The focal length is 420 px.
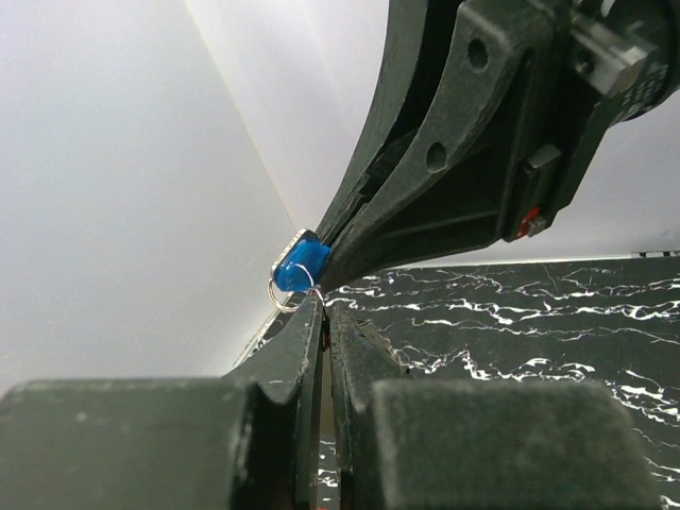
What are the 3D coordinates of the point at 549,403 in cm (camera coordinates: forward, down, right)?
(3.3, 1.1, 1.7)

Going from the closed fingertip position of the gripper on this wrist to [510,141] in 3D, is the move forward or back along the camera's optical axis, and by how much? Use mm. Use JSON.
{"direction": "back", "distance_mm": 24}

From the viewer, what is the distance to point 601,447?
0.030 meters

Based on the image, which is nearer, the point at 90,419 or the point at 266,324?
the point at 90,419

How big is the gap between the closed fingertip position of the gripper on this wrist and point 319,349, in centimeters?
5.0

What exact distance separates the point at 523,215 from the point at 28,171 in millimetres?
644

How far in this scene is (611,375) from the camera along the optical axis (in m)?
0.495

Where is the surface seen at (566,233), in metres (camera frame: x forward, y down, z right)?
(0.702, -0.042, 0.399)

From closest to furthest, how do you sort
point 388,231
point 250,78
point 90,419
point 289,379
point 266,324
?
point 90,419 < point 289,379 < point 388,231 < point 250,78 < point 266,324

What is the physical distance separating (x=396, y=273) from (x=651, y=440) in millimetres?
484

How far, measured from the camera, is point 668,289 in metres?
0.560

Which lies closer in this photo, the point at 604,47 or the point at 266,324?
the point at 604,47

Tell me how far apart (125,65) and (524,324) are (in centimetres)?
73.9

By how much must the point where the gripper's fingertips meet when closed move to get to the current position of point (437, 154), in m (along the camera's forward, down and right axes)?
(-0.018, -0.052, 0.035)

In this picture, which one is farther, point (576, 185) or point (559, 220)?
point (559, 220)

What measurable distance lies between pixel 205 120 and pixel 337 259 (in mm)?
714

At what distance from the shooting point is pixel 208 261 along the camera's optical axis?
0.796 m

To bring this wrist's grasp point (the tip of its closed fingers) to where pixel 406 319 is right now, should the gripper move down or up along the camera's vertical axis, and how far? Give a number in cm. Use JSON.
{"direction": "down", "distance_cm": 8.7}

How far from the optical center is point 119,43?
2.139 feet

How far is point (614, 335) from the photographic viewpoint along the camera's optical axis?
53.6 centimetres

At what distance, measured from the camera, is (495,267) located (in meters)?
0.736

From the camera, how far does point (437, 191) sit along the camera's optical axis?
0.158 meters

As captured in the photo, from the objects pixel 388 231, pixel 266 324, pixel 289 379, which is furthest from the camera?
pixel 266 324

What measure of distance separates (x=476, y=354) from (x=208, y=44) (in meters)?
0.721

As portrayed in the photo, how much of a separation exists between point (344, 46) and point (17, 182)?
1.686ft

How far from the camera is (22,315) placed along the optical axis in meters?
0.546

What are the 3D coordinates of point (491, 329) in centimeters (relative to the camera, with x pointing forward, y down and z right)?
(62.4, 10.8, 23.9)
